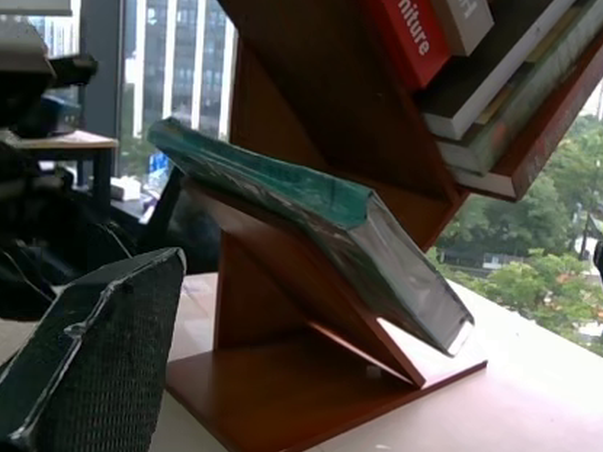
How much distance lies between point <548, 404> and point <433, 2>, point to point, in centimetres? ~39.1 centimetres
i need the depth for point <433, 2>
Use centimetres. Estimated at 31.9 centimetres.
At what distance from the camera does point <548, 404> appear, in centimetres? Roughly 52.5 centimetres.
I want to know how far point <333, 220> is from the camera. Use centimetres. Estimated at 27.5 centimetres.
